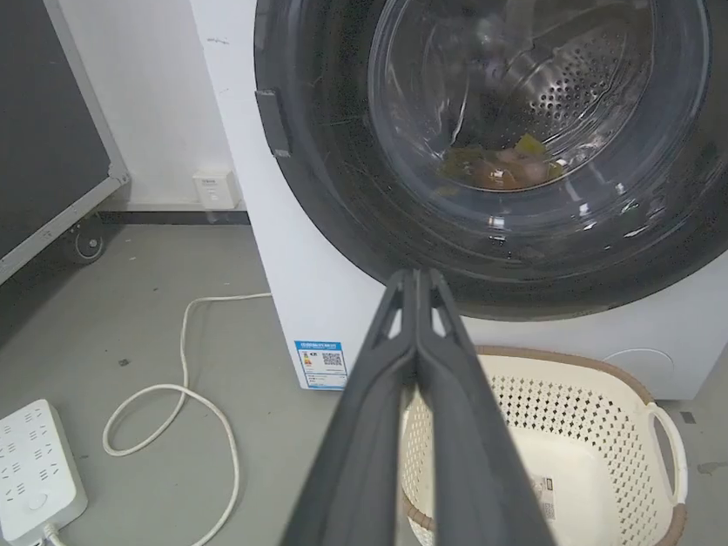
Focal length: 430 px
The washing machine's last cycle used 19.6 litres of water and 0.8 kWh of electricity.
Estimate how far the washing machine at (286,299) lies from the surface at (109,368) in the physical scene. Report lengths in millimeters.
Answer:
Approximately 484mm.
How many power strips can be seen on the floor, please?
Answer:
There is one power strip on the floor.
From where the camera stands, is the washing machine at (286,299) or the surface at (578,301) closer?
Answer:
The surface at (578,301).
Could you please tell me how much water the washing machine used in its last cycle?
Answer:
19.6 litres
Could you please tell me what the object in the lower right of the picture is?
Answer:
A cream-coloured plastic basket
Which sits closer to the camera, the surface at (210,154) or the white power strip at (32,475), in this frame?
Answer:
The white power strip at (32,475).
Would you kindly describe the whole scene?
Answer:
A white front-loading washing machine with a closed, dark round door stands on a grey floor, with something yellow and orange visible inside the drum. A cream basket with a brown rim sits in front of it, and a white power strip and cable lie on the floor to the left. The gripper's dark fingers reach in from the bottom of the view.
